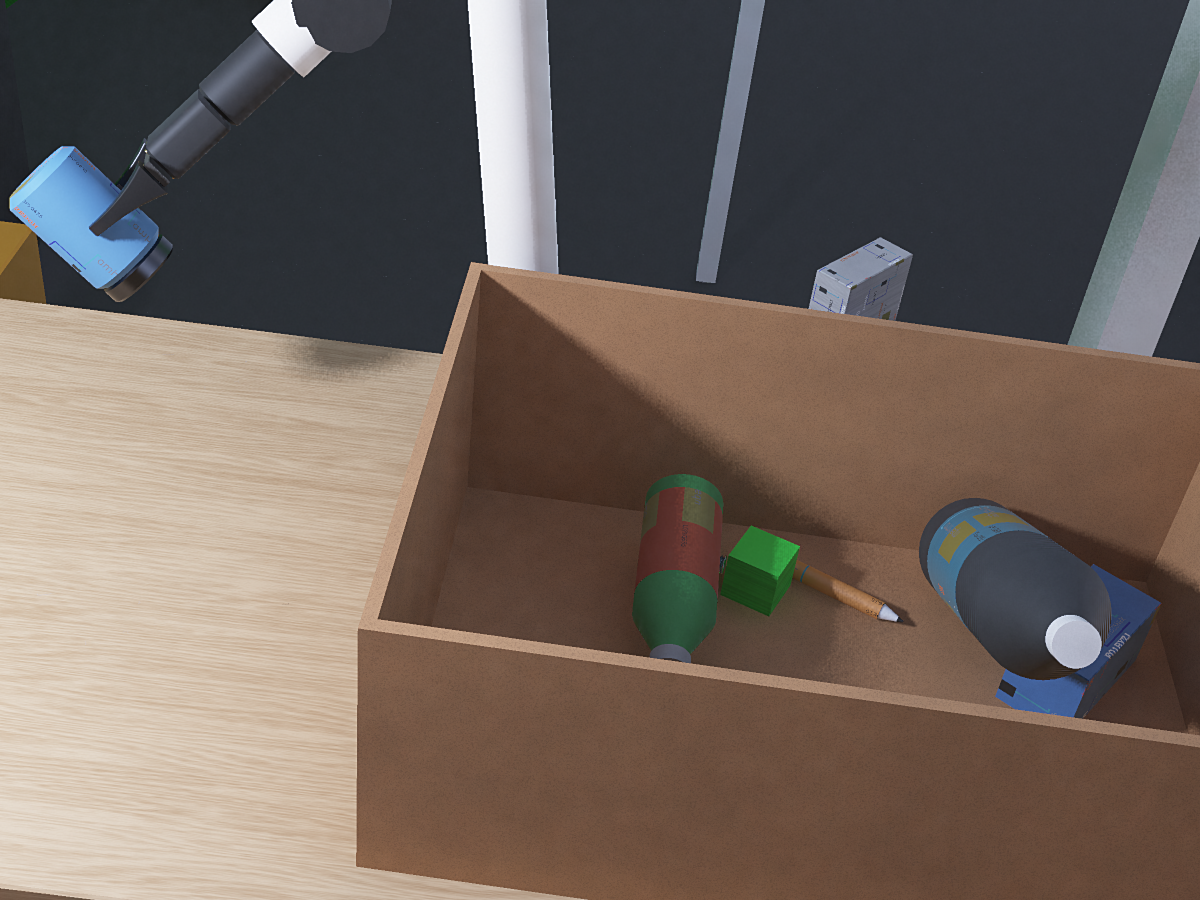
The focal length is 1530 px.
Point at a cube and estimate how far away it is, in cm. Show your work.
Position in the image: (759, 570)
Opposite edges: (744, 605), (774, 535)
Apparent span = √((774 − 744)² + (605 − 535)²) = 76 px
Physical span ≈ 6.1 cm
Depth = focal length × physical span ÷ apparent span = 1530 × 6.1 ÷ 76 = 122.8 cm
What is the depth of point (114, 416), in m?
1.33
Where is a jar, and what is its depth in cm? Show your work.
Position in the image: (70, 214)
Opposite edges: (34, 171), (148, 279)
Apparent span = √((148 − 34)² + (279 − 171)²) = 157 px
Physical span ≈ 11.3 cm
Depth = focal length × physical span ÷ apparent span = 1530 × 11.3 ÷ 157 = 110.1 cm
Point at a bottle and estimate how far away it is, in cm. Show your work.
Position in the image: (1016, 589)
Opposite edges: (970, 631), (1058, 544)
Apparent span = √((1058 − 970)² + (631 − 544)²) = 124 px
Physical span ≈ 8.2 cm
Depth = focal length × physical span ÷ apparent span = 1530 × 8.2 ÷ 124 = 101.2 cm
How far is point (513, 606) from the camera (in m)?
1.20
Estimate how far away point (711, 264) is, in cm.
324.0
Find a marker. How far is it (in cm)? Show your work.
Position in the image: (843, 592)
Opposite edges: (794, 569), (902, 621)
Apparent span = √((902 − 794)² + (621 − 569)²) = 120 px
Physical span ≈ 9.5 cm
Depth = focal length × physical span ÷ apparent span = 1530 × 9.5 ÷ 120 = 121.1 cm
